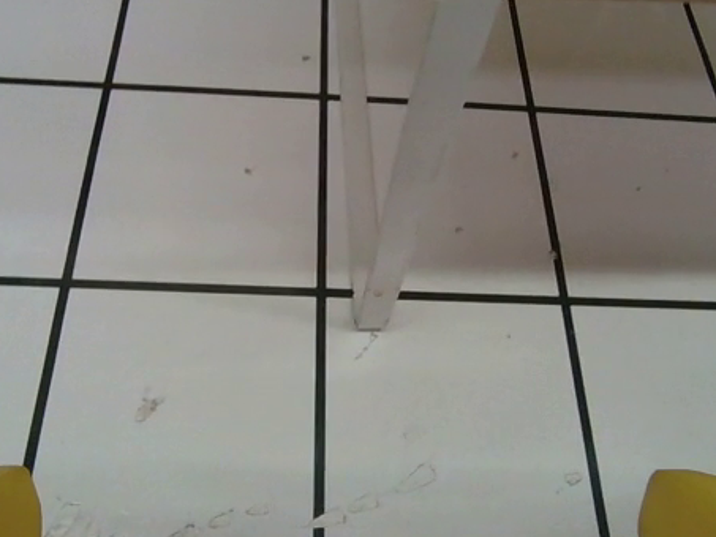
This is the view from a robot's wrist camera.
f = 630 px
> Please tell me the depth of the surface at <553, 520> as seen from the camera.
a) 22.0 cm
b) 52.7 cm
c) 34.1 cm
a)
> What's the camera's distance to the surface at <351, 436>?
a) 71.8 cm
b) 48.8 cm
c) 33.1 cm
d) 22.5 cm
d)
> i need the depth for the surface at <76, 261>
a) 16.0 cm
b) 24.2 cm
b)
